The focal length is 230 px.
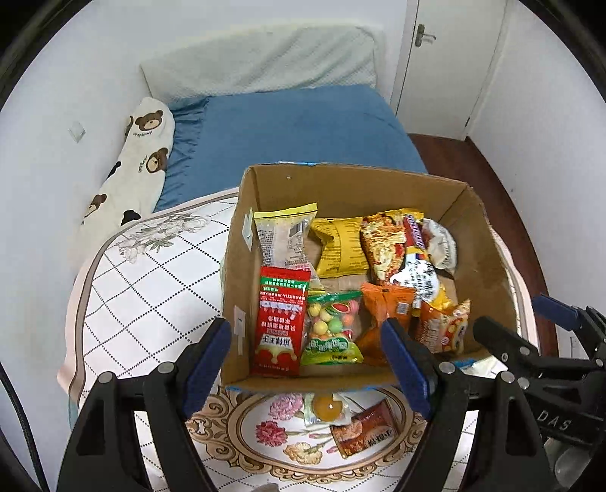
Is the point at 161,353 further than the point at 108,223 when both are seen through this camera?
No

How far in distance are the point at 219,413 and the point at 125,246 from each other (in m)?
0.31

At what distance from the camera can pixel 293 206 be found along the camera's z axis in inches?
12.91

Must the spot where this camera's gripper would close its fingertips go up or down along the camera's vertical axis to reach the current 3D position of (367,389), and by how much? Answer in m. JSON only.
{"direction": "down", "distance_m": 0.075}

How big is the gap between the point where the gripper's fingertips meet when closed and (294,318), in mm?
140

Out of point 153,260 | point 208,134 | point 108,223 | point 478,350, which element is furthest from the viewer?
point 208,134

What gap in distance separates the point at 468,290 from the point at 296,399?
11.57 inches

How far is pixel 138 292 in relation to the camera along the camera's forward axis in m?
0.28

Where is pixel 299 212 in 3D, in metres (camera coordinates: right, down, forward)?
(-0.007, -0.057, 0.310)

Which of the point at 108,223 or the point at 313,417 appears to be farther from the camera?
the point at 108,223

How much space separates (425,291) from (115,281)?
467mm

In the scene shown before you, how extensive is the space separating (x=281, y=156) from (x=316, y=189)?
2.239 ft

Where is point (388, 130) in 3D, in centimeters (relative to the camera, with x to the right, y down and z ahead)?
(40.8, -60.6, 96.0)

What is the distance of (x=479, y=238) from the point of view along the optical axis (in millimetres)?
272

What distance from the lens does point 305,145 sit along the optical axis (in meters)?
0.92

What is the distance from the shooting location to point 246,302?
26.8 centimetres

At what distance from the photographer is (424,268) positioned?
0.943 ft

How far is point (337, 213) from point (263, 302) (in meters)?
0.17

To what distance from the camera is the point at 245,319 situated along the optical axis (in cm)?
25.9

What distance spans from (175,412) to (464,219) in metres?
0.40

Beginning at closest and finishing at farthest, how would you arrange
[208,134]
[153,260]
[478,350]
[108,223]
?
[478,350]
[153,260]
[108,223]
[208,134]

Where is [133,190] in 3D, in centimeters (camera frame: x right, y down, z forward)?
(-72.9, -27.5, 77.0)

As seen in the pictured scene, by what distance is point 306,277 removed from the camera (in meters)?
0.27

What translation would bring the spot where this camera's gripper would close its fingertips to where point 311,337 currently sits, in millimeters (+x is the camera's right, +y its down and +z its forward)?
(9, 60, 125)

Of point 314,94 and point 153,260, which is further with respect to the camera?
point 314,94

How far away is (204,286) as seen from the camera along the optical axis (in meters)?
0.29

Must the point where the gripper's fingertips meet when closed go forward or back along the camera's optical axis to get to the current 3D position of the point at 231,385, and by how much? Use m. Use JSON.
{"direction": "forward", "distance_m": 0.034}
